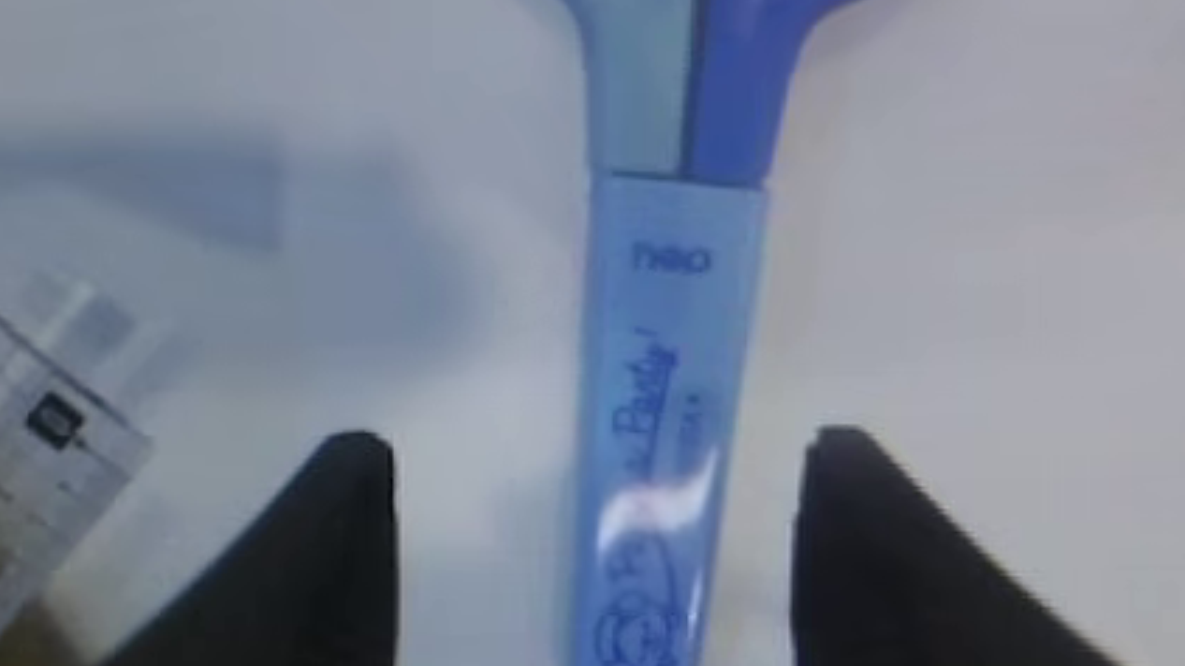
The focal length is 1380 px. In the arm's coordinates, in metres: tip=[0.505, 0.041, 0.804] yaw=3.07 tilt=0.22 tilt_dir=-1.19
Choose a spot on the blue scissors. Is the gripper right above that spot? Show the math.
Blue scissors: pixel (683, 181)
Going straight down, the gripper lands at: (626, 423)
Offset right in the picture: about 0.005 m
Offset up in the picture: about 0.027 m
Picture right, in the arm's axes = (cos(yaw), sin(yaw)) = (cos(3.07), sin(3.07)) = (-0.997, 0.072)
Picture up, in the arm's axes = (-sin(yaw), cos(yaw)) = (-0.072, -0.997)
Move = offset right * picture right + offset up * picture up = 0.005 * (-0.997, 0.072) + 0.027 * (-0.072, -0.997) = (-0.007, -0.027) m
Target = tip + move = (0.505, 0.041) + (-0.007, -0.027) = (0.498, 0.014) m
Length of the move = sqrt((-0.007)^2 + (-0.027)^2) = 0.028 m
Lined up (within 0.02 m)? 0.028 >= 0.02, so no
